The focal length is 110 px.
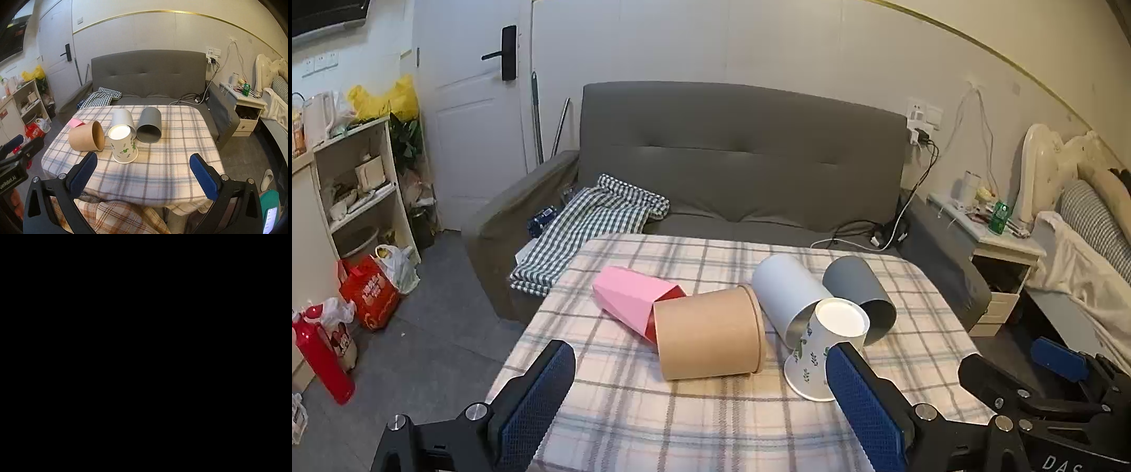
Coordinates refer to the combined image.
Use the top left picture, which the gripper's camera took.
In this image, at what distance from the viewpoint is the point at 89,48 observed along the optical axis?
94.4cm

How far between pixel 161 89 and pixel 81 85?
3.053 ft

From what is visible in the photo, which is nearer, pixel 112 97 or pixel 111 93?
pixel 112 97

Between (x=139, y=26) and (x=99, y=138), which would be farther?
(x=139, y=26)

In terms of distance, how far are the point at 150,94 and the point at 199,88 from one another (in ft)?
1.53

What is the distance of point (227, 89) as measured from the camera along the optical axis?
0.79 metres

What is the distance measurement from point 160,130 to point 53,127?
1715 mm

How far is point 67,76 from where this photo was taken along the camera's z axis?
121.2cm

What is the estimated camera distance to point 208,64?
0.84 metres

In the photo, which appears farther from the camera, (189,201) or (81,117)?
(81,117)

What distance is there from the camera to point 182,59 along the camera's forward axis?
0.80 meters

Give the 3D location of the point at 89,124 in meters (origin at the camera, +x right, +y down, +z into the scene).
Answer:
(-0.145, 0.009, 0.271)

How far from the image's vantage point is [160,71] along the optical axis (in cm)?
89.4

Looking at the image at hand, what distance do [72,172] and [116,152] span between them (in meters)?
0.18

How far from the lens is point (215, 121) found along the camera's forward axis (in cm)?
67.1

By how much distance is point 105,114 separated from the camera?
0.46m

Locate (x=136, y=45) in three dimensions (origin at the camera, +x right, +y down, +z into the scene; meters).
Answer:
(-0.071, -0.719, 0.882)
